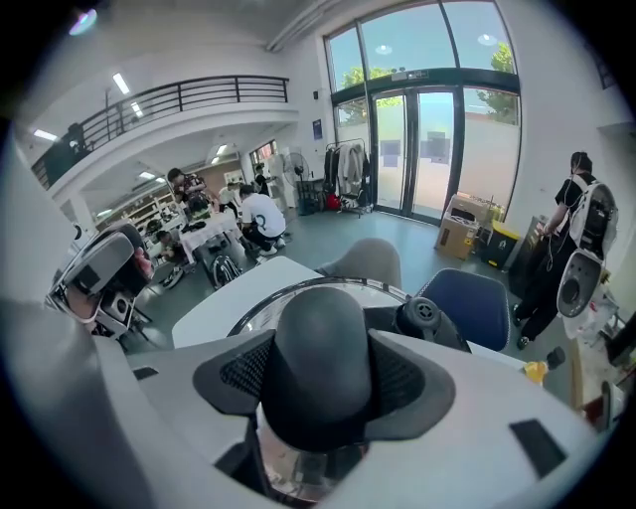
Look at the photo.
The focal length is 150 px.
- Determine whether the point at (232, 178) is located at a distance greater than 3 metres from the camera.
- yep
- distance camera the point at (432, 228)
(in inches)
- 112.3 inches
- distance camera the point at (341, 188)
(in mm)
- 4039 millimetres
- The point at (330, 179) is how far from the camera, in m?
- 3.778 metres
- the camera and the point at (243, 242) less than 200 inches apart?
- yep
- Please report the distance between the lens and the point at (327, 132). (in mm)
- 3422 millimetres
